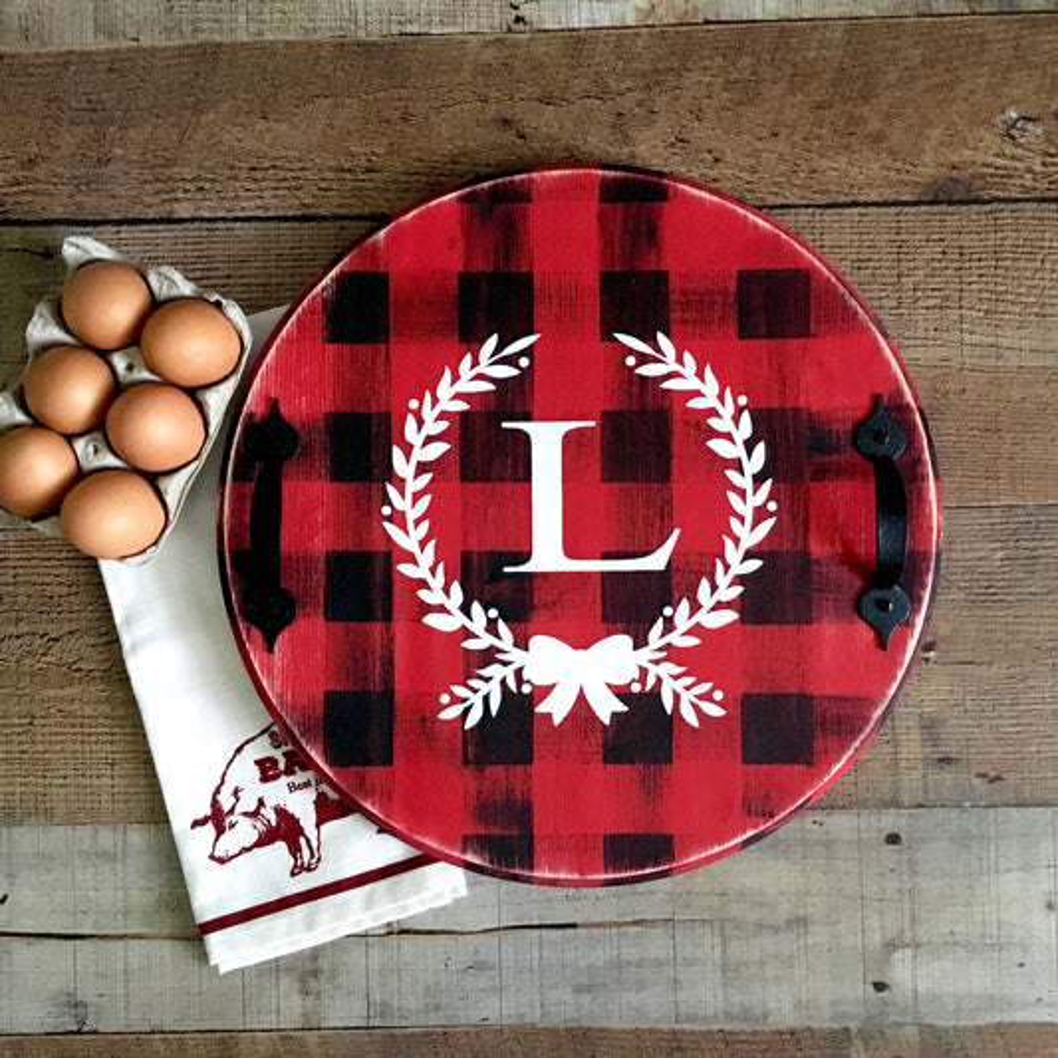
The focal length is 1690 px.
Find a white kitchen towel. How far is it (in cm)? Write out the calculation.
Position in the image: (249, 769)
Endpoints: (159, 554), (320, 941)
Size in the image = √((320 − 159)² + (941 − 554)²) = 419 px
Physical size ≈ 23.6 cm
Depth = focal length × physical size ÷ size in the image = 1690 × 23.6 ÷ 419 = 95.2 cm
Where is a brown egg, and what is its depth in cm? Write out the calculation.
Position in the image: (112, 515)
Endpoints: (60, 519), (163, 509)
Size in the image = √((163 − 60)² + (519 − 509)²) = 103 px
Physical size ≈ 5.3 cm
Depth = focal length × physical size ÷ size in the image = 1690 × 5.3 ÷ 103 = 87.0 cm
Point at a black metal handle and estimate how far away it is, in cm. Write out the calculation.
Position in the image: (888, 523)
Endpoints: (880, 397), (888, 648)
Size in the image = √((888 − 880)² + (648 − 397)²) = 251 px
Physical size ≈ 13.1 cm
Depth = focal length × physical size ÷ size in the image = 1690 × 13.1 ÷ 251 = 88.2 cm
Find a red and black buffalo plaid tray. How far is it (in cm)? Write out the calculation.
Position in the image: (578, 525)
Endpoints: (245, 656), (912, 394)
Size in the image = √((912 − 245)² + (656 − 394)²) = 717 px
Physical size ≈ 38.4 cm
Depth = focal length × physical size ÷ size in the image = 1690 × 38.4 ÷ 717 = 90.5 cm
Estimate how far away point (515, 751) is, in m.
0.905
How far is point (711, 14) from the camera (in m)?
0.967
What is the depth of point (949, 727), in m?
0.965
